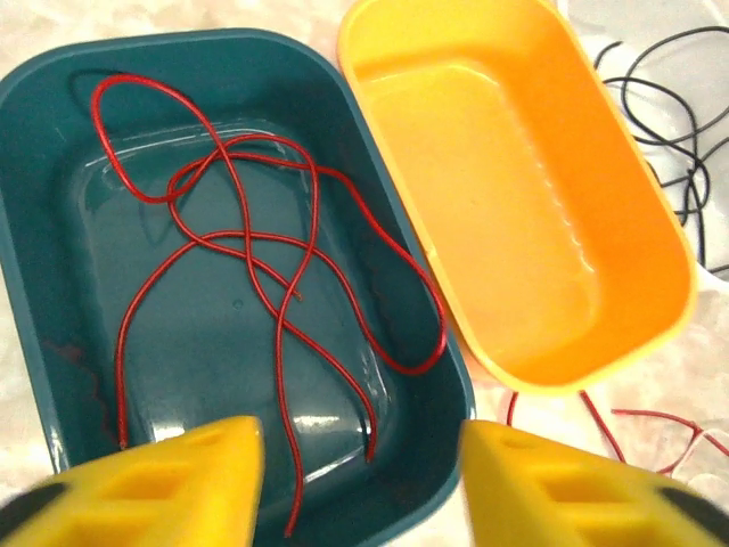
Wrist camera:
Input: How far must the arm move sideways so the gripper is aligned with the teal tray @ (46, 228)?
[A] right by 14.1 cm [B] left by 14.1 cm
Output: B
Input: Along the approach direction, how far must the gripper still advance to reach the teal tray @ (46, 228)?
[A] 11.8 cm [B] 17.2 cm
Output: A
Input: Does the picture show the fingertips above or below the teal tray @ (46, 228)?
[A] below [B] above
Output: A
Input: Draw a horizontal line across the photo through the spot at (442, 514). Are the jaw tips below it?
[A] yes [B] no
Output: B
